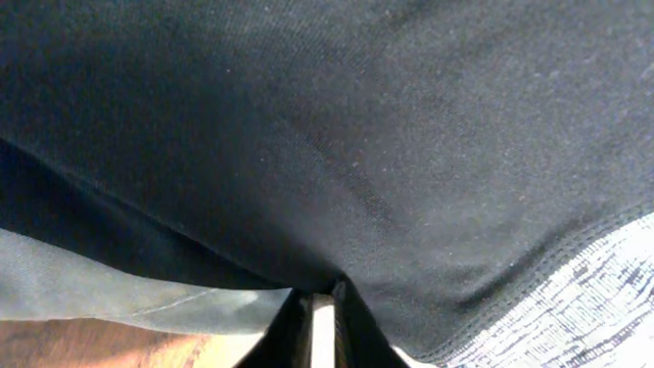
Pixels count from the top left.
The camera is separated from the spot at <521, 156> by 7.1 cm.
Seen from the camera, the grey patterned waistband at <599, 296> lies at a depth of 8.7 cm.
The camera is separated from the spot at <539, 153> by 7.1 cm.
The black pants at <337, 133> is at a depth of 6.7 cm.
